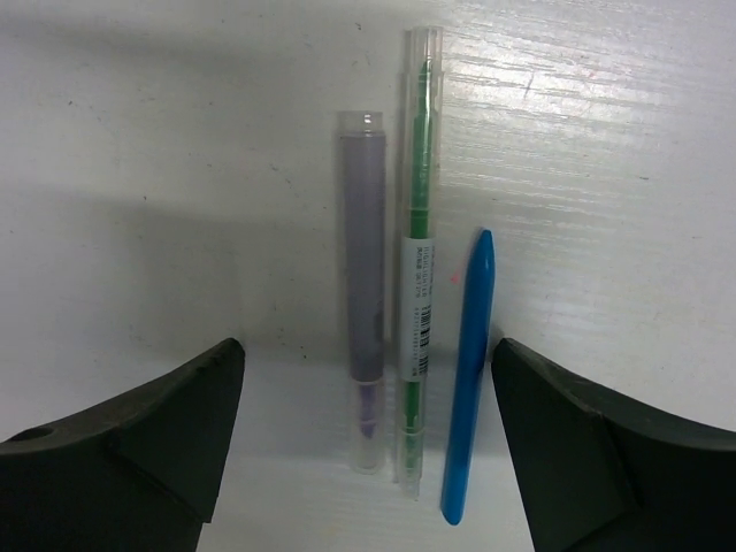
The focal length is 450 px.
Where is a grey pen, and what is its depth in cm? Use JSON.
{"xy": [361, 127], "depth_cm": 12.4}
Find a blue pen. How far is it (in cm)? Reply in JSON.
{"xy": [481, 267], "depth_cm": 13.7}
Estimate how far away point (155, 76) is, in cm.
12.0
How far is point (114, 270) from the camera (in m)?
0.142
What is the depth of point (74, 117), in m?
0.125
